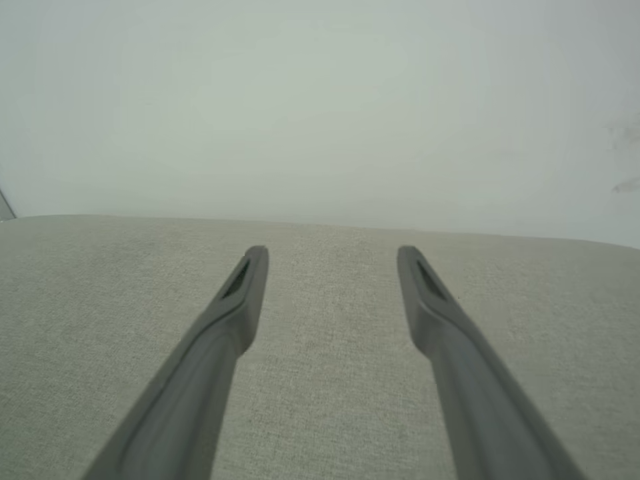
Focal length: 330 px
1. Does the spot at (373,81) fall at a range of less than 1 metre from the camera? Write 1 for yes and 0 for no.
1
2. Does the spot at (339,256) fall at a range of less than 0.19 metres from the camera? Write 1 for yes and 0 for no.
0
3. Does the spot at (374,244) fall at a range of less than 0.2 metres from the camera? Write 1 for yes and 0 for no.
0
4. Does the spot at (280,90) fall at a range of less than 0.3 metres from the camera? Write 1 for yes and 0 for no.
0
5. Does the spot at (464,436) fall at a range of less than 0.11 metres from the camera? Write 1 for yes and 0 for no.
1
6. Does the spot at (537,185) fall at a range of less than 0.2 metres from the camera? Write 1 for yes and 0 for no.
0
